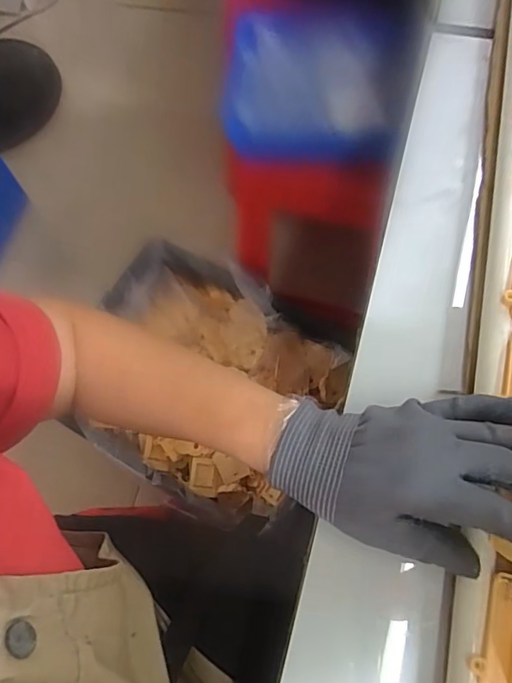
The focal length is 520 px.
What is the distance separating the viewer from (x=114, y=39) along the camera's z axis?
171.4 centimetres

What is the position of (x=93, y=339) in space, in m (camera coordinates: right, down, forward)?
(-0.113, 0.001, 0.361)

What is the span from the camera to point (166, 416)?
337 millimetres

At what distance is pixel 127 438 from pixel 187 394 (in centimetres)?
65.1

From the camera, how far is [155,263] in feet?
3.59

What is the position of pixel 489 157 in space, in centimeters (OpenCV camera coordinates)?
(17.8, -13.8, 41.1)

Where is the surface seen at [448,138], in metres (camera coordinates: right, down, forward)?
(0.152, -0.157, 0.425)

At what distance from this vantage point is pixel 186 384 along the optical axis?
33.8cm

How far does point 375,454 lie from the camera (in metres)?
0.27

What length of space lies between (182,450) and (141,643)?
62.0 cm

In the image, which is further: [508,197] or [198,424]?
[508,197]

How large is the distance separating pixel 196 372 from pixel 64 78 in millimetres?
1690

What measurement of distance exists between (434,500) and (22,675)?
0.20m

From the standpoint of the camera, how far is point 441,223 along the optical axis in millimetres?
397

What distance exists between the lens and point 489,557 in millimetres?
275

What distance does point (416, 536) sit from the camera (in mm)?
271

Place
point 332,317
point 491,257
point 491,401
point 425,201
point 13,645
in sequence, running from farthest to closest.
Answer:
1. point 332,317
2. point 425,201
3. point 491,257
4. point 491,401
5. point 13,645

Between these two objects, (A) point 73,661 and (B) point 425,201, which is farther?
(B) point 425,201

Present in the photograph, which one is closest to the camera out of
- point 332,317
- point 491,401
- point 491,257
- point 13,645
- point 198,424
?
point 13,645

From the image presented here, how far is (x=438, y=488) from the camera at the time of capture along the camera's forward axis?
25.6 centimetres

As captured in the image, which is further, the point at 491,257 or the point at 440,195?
the point at 440,195

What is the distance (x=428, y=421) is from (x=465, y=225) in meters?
0.18
